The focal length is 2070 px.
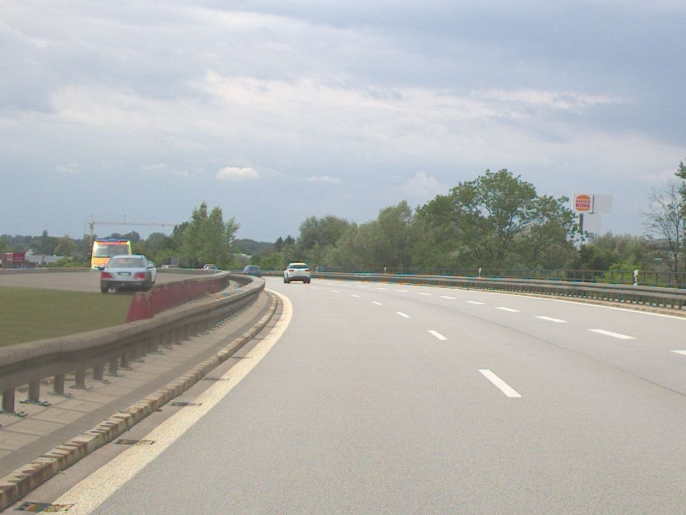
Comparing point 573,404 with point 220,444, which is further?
point 573,404

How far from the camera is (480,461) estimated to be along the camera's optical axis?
1555cm

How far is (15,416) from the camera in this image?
56.4 feet

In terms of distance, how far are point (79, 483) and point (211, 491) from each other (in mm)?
1079

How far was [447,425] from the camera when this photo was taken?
1870 cm

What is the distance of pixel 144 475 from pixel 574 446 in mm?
3893

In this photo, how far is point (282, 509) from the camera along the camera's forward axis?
12603 mm

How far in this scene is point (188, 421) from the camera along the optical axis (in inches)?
771

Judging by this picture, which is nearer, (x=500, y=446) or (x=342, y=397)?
(x=500, y=446)

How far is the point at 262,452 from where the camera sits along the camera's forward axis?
53.5 ft

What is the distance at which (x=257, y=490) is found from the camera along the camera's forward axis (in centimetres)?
1352

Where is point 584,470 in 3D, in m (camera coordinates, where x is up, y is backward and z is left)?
(-1.51, -14.78, -1.73)

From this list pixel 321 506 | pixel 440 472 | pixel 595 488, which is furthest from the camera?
pixel 440 472

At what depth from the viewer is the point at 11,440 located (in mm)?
15395

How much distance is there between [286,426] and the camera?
61.6 ft

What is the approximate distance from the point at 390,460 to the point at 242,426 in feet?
11.3

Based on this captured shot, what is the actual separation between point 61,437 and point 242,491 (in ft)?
9.75

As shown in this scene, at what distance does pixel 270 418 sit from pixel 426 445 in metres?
3.04

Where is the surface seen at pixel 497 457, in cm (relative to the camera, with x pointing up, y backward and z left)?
(-151, -1572, -117)

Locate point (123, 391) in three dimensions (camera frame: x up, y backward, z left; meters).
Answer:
(-1.36, -21.11, 2.22)

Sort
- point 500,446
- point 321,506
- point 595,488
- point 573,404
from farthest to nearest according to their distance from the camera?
point 573,404
point 500,446
point 595,488
point 321,506

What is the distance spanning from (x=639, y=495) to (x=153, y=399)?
8563mm

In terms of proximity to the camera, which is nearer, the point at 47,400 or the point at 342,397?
the point at 47,400
